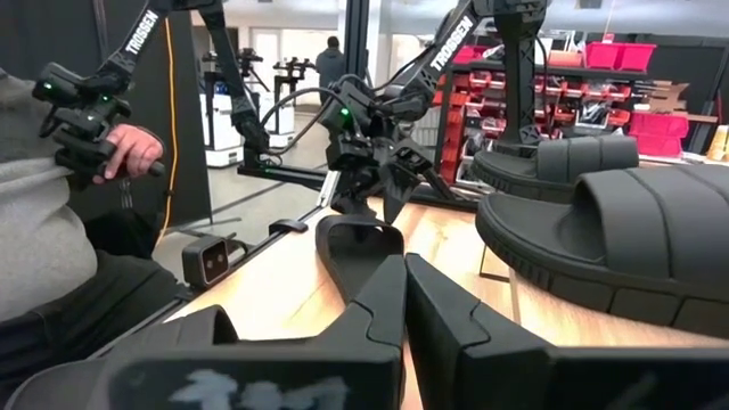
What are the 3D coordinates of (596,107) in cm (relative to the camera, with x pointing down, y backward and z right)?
(-48.6, -179.6, 114.3)

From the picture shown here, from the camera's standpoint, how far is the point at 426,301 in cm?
7.6

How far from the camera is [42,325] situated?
0.567m

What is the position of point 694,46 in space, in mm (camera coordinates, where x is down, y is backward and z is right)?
(-1344, -3049, 2768)

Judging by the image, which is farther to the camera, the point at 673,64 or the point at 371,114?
the point at 673,64

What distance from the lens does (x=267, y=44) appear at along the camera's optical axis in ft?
15.454

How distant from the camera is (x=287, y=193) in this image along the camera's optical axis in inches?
122.26

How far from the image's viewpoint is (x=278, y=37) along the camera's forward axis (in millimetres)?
4641

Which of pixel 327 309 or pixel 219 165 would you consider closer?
pixel 327 309

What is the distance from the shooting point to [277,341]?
0.326 meters

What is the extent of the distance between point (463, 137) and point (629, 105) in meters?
0.864

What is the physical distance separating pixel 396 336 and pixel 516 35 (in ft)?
2.117

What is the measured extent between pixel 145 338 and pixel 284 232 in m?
0.321

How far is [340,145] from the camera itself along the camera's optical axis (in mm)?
508

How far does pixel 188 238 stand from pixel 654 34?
438.8 centimetres

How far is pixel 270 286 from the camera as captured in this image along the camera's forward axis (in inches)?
16.99

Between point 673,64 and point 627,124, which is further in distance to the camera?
point 673,64
